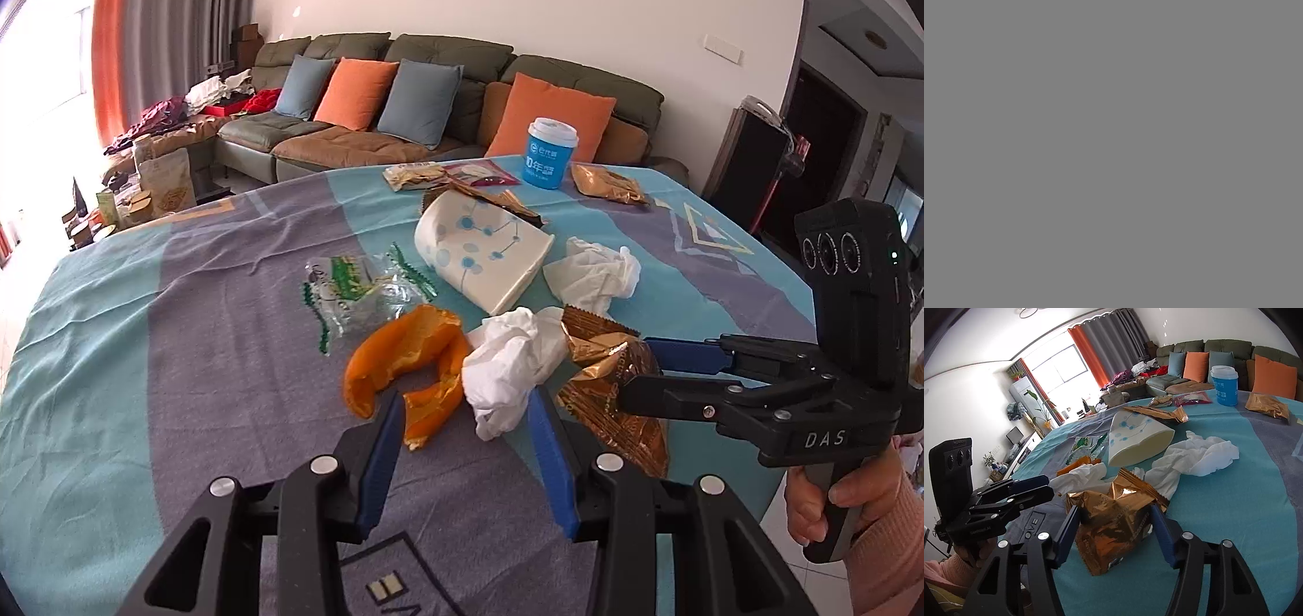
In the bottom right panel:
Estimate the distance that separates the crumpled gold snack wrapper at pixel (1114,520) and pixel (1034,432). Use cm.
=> 326.8 centimetres
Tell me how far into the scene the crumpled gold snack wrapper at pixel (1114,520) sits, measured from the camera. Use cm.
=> 10.7 centimetres
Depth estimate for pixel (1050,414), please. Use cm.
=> 318.6 centimetres
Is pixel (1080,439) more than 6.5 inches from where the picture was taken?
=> yes
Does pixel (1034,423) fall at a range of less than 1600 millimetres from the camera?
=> no
